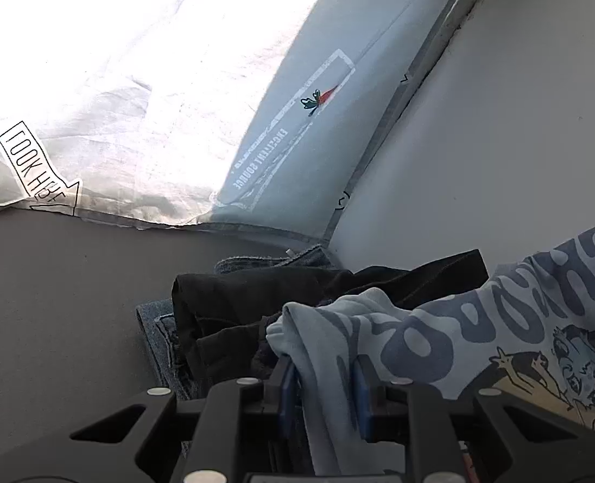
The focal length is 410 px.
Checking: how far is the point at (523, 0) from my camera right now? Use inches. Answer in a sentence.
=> The depth is 13.2in.
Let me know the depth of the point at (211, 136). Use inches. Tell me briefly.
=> About 16.2in.
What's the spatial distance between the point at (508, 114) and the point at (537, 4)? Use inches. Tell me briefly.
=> approx 5.4in
